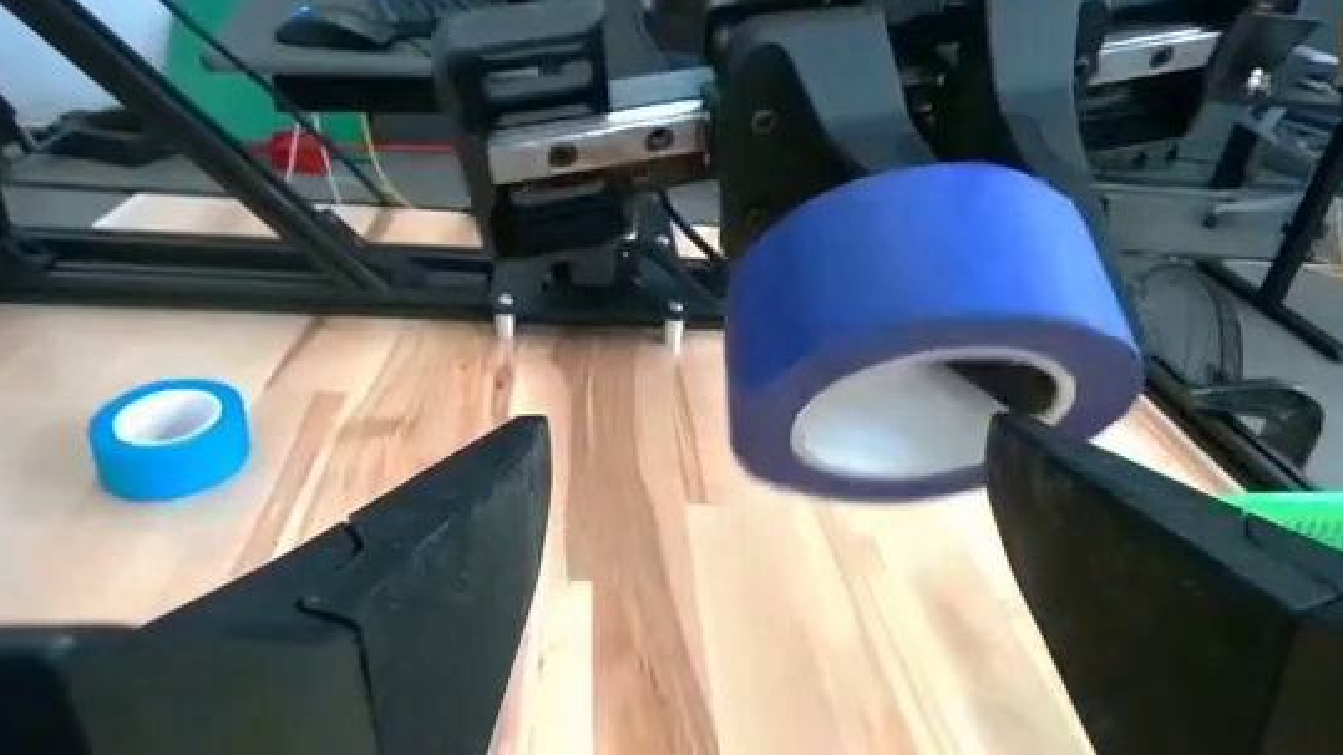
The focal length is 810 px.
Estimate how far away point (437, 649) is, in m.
0.070
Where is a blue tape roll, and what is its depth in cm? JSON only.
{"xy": [925, 272], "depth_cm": 10.1}
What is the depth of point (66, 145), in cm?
293.8
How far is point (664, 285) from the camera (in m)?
0.550
